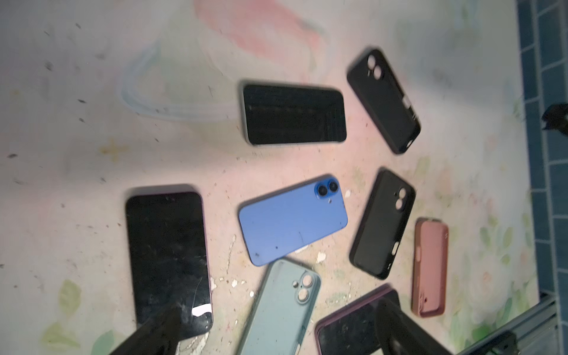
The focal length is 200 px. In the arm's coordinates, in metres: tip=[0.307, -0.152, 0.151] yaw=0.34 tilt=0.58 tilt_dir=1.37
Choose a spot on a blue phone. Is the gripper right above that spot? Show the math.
Blue phone: pixel (288, 218)
Going straight down, the gripper lands at: (233, 242)
Offset right in the image: about 0.069 m
Offset up in the image: about 0.025 m
Image right, in the arm's axes = (cos(yaw), sin(yaw)) = (cos(0.34), sin(0.34)) = (0.943, 0.333)
Image up, in the arm's axes = (-sin(yaw), cos(yaw)) = (-0.333, 0.943)
Move = offset right * image right + offset up * image up = 0.069 * (0.943, 0.333) + 0.025 * (-0.333, 0.943) = (0.057, 0.047) m
Target = tip + move = (0.307, -0.152) + (0.057, 0.047) = (0.364, -0.105) m
Length of the move = sqrt(0.057^2 + 0.047^2) = 0.074 m
Lined up (within 0.02 m)? 0.074 >= 0.02, so no
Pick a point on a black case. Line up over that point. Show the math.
Black case: pixel (383, 221)
Going straight down, the gripper lands at: (233, 242)
Offset right in the image: about 0.234 m
Offset up in the image: about 0.016 m
Image right, in the arm's axes = (cos(yaw), sin(yaw)) = (cos(0.34), sin(0.34)) = (0.943, 0.333)
Image up, in the arm's axes = (-sin(yaw), cos(yaw)) = (-0.333, 0.943)
Move = offset right * image right + offset up * image up = 0.234 * (0.943, 0.333) + 0.016 * (-0.333, 0.943) = (0.215, 0.093) m
Target = tip + move = (0.307, -0.152) + (0.215, 0.093) = (0.522, -0.059) m
Length of the move = sqrt(0.215^2 + 0.093^2) = 0.234 m
Lined up before moving (within 0.02 m)? 0.234 >= 0.02, so no
